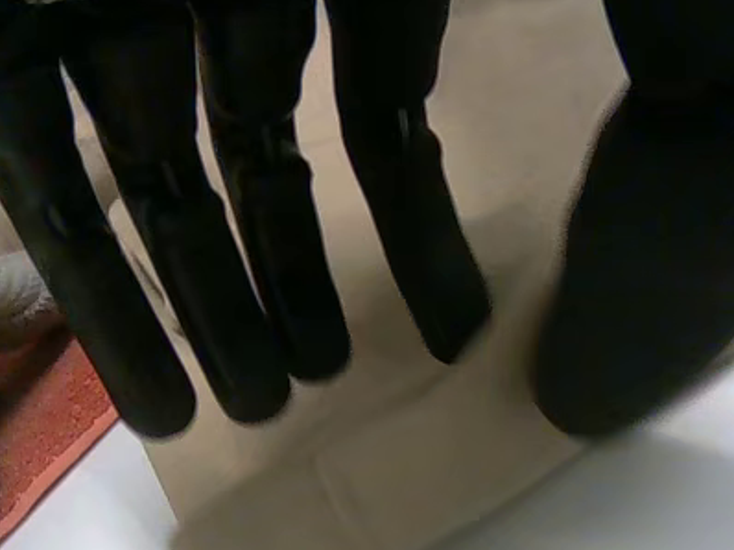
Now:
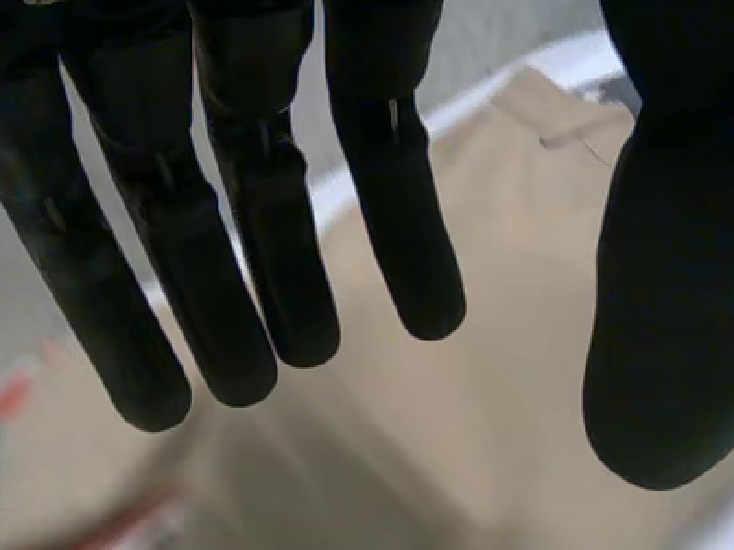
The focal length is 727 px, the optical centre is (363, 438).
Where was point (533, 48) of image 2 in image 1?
out of view
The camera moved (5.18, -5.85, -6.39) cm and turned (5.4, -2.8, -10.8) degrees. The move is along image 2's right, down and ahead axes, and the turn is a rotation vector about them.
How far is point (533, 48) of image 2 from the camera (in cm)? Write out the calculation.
Same point in image 1: out of view, so can't triangulate
Depth by eye ≈ 93.9 cm
